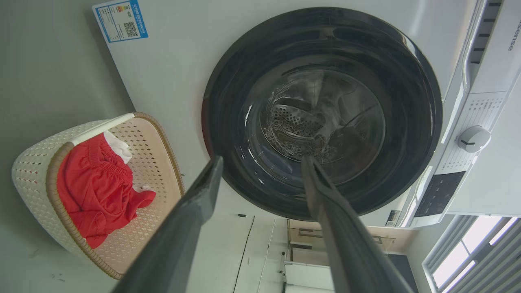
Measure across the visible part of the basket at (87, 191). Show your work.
Actual size ≈ 26.0 cm
Endpoints: (53, 238), (146, 114)
Size in the image = √((146 - 53)² + (238 - 114)²) = 155 px
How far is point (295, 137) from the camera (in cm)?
50.7
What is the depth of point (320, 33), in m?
0.320
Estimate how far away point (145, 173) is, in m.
0.497
